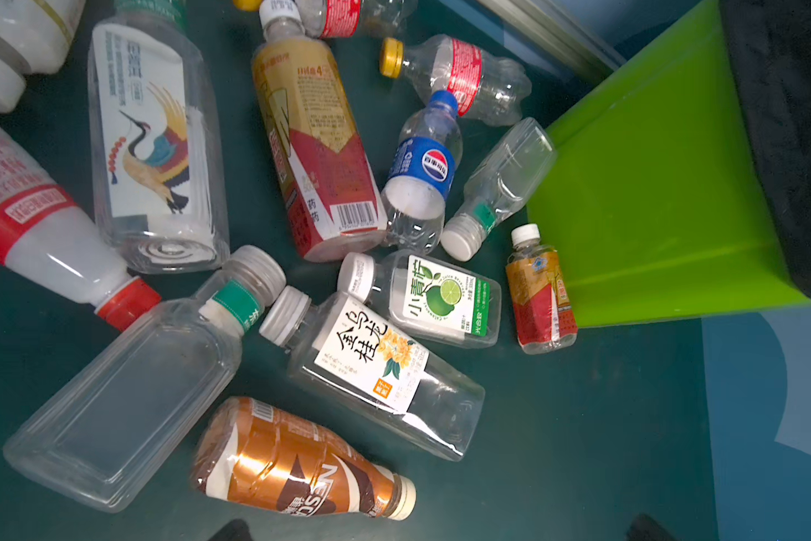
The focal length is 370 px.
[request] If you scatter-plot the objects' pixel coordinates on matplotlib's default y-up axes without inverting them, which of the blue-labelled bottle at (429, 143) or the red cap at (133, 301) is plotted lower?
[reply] the blue-labelled bottle
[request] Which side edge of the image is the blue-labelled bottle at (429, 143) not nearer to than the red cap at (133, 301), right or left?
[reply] left
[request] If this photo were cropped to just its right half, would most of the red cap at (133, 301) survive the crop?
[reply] no
